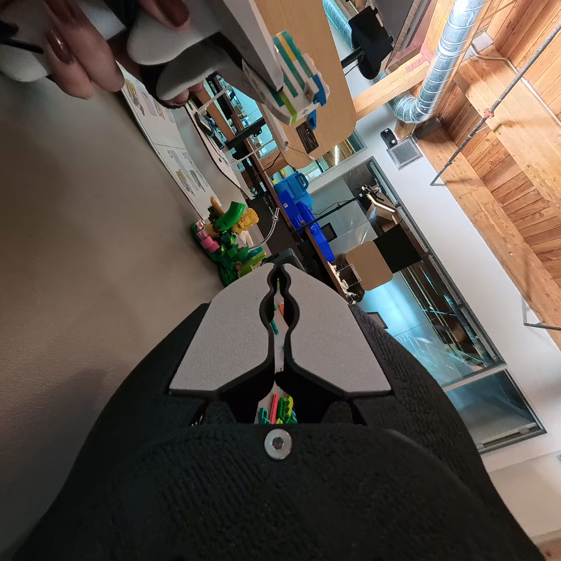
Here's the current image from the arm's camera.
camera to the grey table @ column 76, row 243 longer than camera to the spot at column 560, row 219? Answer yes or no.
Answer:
No
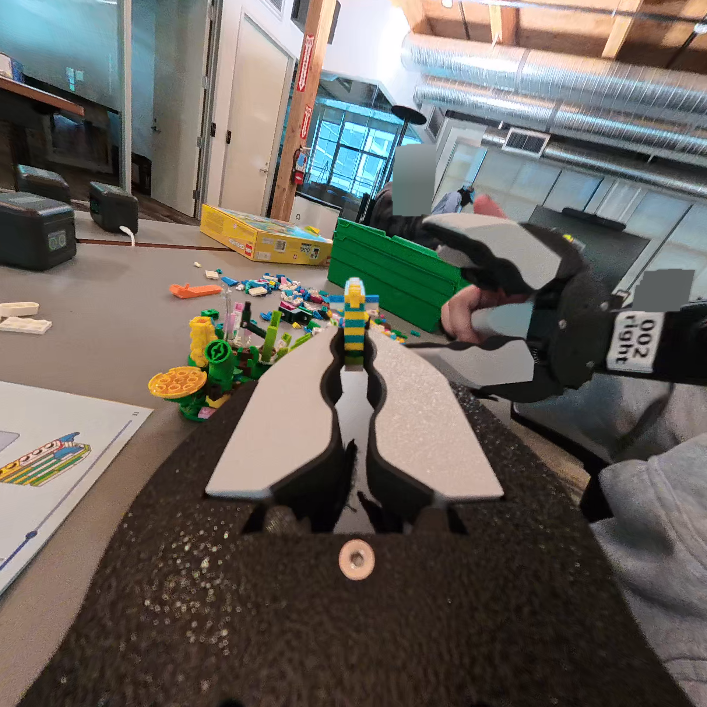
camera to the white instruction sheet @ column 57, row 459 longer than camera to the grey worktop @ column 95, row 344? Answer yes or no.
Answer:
No
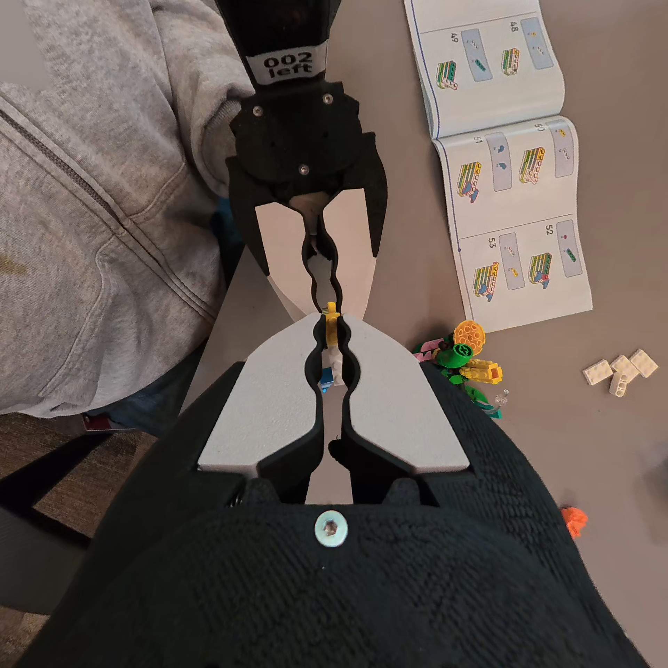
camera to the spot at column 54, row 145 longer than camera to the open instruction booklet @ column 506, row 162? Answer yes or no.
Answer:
No
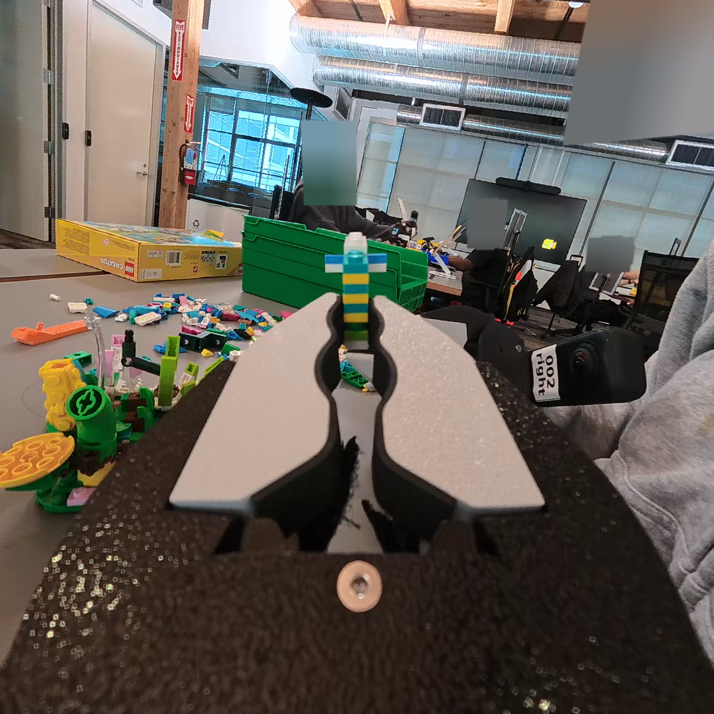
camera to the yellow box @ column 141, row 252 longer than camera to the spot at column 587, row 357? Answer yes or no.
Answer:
Yes
